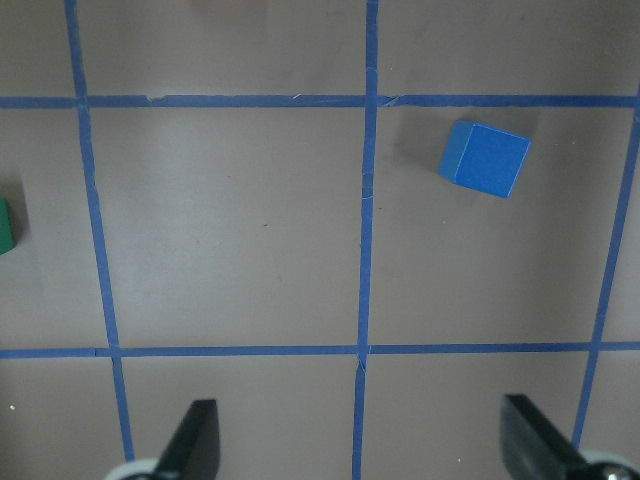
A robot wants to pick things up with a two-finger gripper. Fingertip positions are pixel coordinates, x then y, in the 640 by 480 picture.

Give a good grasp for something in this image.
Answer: [[442, 118], [516, 186]]

